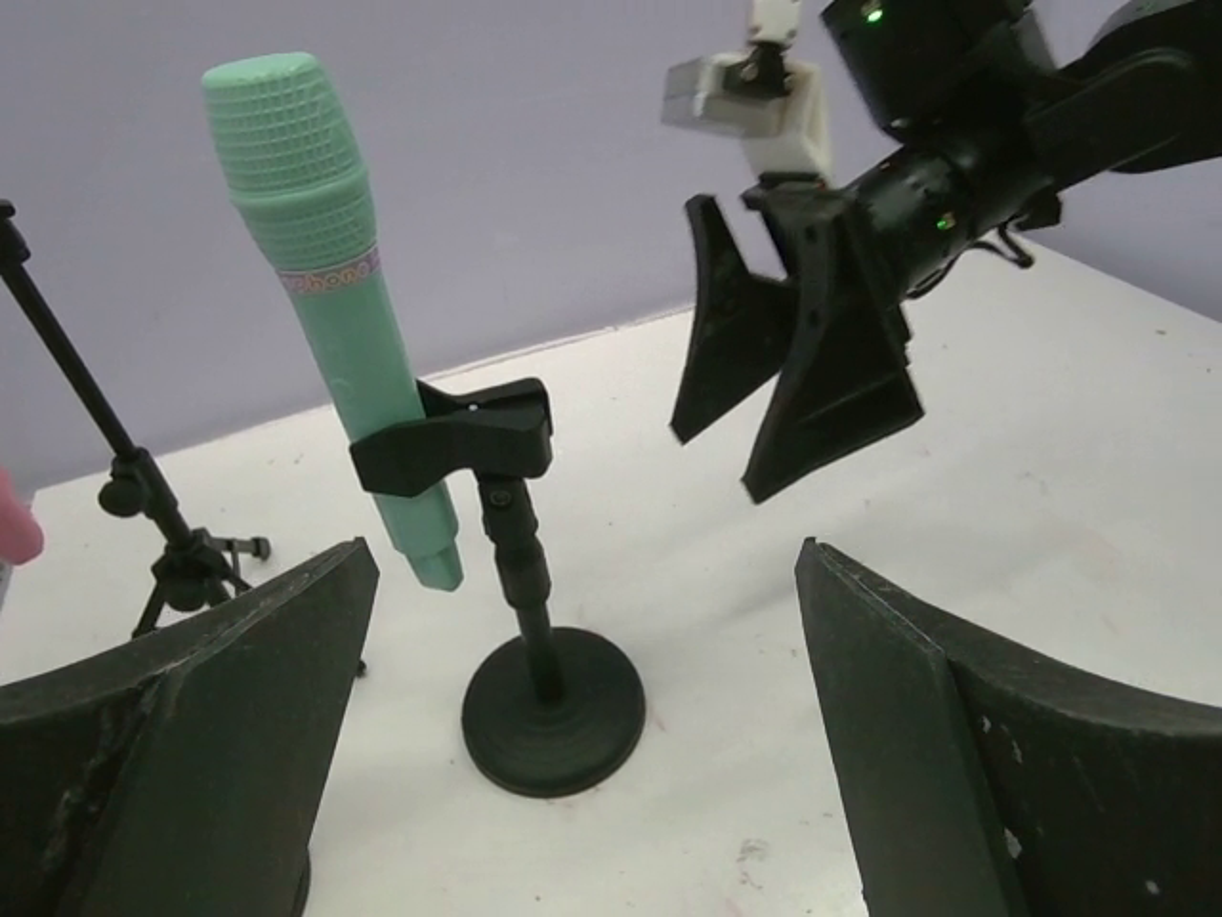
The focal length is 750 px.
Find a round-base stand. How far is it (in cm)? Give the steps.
Pixel: (545, 749)
Endpoints: (464, 735), (644, 693)
Apparent span = √((644 − 464)² + (735 − 693)²) = 185 px
Real span ≈ 10.8 cm
Depth = focal length × real span ÷ apparent span = 750 × 10.8 ÷ 185 = 43.8 cm
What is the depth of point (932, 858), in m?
0.088
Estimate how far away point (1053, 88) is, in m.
0.284
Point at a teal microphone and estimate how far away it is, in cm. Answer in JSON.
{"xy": [294, 170], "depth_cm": 23.2}
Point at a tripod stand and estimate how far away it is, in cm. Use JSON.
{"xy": [197, 568], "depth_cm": 44.8}
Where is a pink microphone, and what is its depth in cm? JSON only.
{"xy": [20, 530], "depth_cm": 29.3}
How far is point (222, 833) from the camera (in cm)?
9.1
